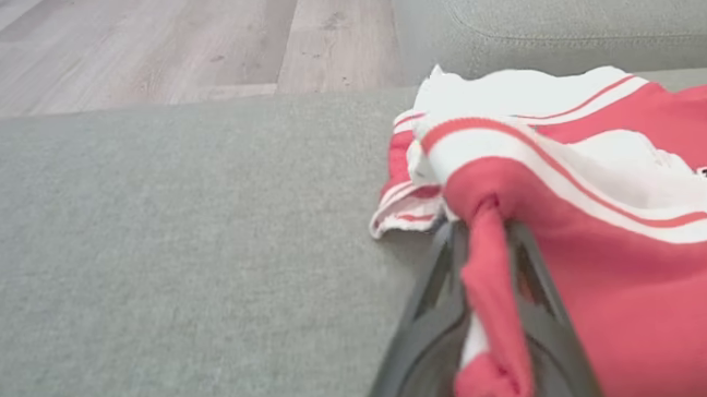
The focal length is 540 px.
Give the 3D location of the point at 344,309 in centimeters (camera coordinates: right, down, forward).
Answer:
(-0.3, 3.9, 19.5)

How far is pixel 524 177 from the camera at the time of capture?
0.312 feet

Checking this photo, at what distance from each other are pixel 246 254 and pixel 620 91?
220 mm

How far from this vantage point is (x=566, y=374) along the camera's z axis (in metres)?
0.064

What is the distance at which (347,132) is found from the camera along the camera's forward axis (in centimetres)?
30.4

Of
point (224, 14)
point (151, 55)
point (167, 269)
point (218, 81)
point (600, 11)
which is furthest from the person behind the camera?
point (224, 14)

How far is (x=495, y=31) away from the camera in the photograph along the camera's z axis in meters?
0.525

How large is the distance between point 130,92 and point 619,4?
98.4 centimetres

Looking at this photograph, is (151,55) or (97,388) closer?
(97,388)

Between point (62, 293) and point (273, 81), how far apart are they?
1.024m

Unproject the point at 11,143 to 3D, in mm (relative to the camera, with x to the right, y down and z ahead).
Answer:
(-186, -31, 340)

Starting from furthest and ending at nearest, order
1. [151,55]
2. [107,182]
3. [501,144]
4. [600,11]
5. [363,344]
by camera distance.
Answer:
[151,55] → [600,11] → [107,182] → [363,344] → [501,144]

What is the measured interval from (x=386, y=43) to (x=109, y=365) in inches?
48.93

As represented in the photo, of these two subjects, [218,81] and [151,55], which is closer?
[218,81]

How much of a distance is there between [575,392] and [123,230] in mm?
223

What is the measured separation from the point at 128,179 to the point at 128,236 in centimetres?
4.9

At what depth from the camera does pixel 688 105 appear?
0.264m

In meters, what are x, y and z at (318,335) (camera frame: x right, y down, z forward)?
(-0.011, 0.046, 0.187)

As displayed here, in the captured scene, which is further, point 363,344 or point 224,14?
point 224,14

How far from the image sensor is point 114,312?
0.687 feet

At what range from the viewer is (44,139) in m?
0.340

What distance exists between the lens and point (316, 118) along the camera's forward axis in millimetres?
327

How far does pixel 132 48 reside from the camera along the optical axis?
139.0 centimetres
